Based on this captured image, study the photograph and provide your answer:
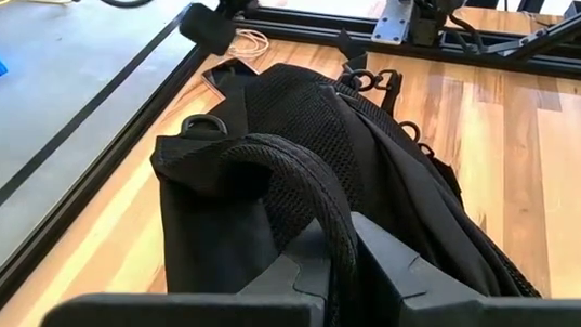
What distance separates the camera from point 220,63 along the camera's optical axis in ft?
2.10

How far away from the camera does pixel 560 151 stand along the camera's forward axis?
446 millimetres

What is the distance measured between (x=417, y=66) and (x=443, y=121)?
0.441 ft

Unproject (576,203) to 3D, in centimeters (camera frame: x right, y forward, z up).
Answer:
(34.0, 39.6, -4.7)

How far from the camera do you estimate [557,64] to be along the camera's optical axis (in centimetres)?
53.1

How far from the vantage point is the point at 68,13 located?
2.54m

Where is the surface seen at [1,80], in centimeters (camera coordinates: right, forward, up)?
(-164.9, 207.2, 47.2)

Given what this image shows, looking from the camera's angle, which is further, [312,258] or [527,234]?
[527,234]

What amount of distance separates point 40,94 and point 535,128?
7.420ft

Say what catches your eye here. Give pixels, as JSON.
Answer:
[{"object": "padded mesh strap", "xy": [304, 193]}]

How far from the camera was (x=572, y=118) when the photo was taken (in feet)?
1.57

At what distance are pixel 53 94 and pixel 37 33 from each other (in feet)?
2.58

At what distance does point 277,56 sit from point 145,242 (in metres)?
0.39

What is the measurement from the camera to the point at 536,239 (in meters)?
0.37

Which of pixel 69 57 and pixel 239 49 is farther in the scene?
pixel 69 57

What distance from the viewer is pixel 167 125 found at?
55.3 cm

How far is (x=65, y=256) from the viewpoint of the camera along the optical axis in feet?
1.39

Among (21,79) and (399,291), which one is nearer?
(399,291)
